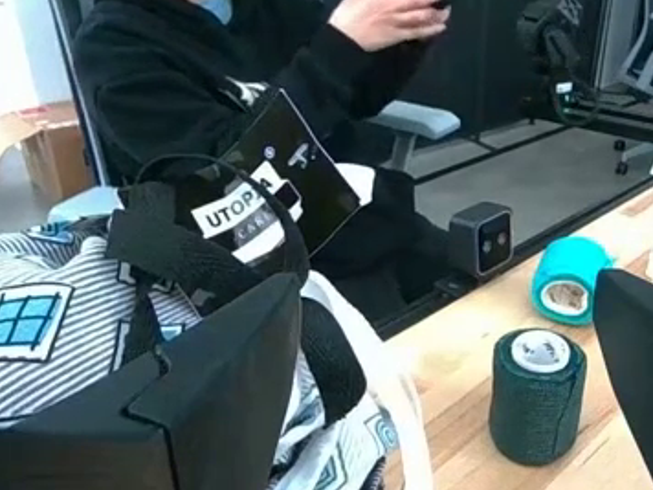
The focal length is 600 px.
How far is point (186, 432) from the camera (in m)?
0.061
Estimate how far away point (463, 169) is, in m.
3.072
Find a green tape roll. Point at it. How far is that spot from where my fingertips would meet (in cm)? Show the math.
Where the fingertips would meet: pixel (463, 306), depth ≈ 10.9 cm
Green tape roll: pixel (540, 362), depth ≈ 28.7 cm
Forward = object depth − fingertip depth = 28.7 − 10.9 = 17.8 cm
Right of the fingertips ≈ 5.5 cm
Down from the fingertips ≈ 5.8 cm
Total distance = √(forward² + right² + down²) = √(17.8² + 5.5² + 5.8²) = 19.5 cm
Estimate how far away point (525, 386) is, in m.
0.281
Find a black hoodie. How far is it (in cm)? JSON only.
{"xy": [147, 103], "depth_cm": 58.5}
